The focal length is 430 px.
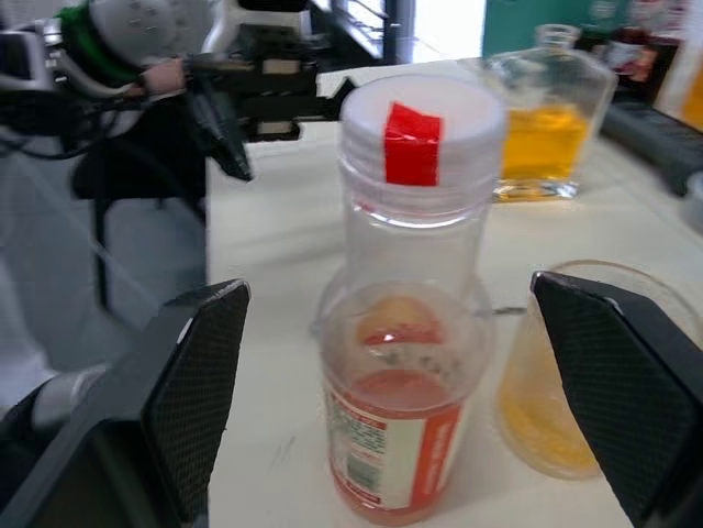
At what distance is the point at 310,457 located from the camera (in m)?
0.225

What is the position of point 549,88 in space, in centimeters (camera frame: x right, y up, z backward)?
(16.0, 13.9, -34.5)

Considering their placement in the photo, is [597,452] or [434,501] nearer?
[597,452]

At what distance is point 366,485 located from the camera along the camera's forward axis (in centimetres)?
18.0

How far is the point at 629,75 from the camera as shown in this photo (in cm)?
50.4

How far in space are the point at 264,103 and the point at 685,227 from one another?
364mm

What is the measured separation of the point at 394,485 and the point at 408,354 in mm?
67

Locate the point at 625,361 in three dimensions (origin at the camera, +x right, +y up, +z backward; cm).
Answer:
(4.4, -1.6, -6.9)

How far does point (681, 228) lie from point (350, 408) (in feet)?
1.194

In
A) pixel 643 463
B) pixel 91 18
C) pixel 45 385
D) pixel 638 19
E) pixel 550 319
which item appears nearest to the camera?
pixel 643 463

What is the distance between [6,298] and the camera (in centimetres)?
76.0

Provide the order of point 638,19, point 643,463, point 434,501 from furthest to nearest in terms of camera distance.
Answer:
point 638,19 → point 434,501 → point 643,463

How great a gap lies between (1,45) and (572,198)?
1.516ft

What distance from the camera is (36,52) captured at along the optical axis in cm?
28.9

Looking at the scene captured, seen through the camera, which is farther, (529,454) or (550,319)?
(529,454)

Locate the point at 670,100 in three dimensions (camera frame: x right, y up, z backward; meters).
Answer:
(0.387, 0.194, -0.515)

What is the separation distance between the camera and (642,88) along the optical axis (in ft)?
1.645

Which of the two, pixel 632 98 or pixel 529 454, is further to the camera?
pixel 632 98

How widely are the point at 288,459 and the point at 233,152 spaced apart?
0.157 m

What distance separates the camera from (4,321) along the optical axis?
775 millimetres

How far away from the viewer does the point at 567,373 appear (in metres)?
0.089

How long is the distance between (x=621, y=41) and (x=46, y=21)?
0.581m

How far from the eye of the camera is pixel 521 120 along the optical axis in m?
0.354
